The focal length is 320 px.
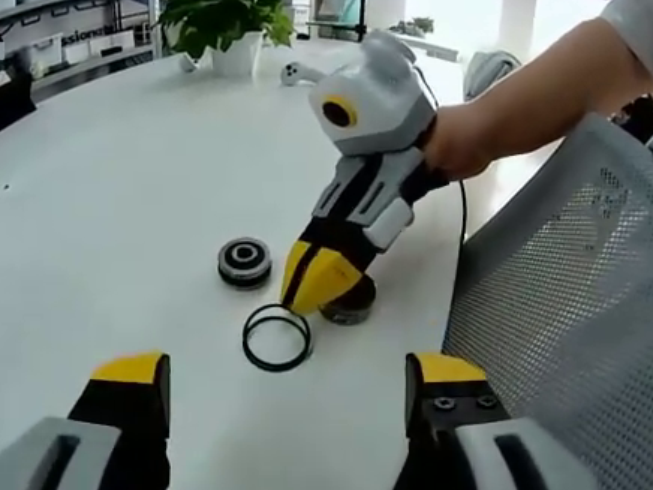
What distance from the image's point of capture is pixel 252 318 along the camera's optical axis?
0.221 meters

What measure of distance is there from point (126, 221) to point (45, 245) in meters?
0.102

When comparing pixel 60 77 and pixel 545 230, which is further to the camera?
pixel 60 77

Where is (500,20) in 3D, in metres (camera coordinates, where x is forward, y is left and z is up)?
(3.474, -2.851, 3.389)

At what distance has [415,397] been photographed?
0.088m

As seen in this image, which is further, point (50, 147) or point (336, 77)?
point (50, 147)

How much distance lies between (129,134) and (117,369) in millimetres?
498

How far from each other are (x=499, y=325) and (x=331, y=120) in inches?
8.19

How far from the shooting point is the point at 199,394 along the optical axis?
6.77 inches

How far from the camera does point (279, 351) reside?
0.204 meters

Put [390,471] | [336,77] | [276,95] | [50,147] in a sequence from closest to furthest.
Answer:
[390,471] < [336,77] < [50,147] < [276,95]

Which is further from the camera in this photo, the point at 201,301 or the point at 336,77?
the point at 201,301

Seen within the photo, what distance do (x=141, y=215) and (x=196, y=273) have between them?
0.363 feet

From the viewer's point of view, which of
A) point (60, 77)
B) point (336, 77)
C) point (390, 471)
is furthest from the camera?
point (60, 77)

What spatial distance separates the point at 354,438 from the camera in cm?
16.4

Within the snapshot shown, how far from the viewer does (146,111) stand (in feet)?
1.728

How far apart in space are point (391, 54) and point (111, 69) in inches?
110.81

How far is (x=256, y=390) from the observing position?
18.1 cm

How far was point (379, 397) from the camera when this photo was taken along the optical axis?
186mm

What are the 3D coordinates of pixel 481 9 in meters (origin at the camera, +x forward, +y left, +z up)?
(3.501, -2.544, 3.560)

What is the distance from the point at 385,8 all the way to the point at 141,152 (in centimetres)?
535.4

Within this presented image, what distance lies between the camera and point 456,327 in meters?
0.266

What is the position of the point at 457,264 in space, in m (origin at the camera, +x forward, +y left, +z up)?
(0.288, -0.126, -0.021)
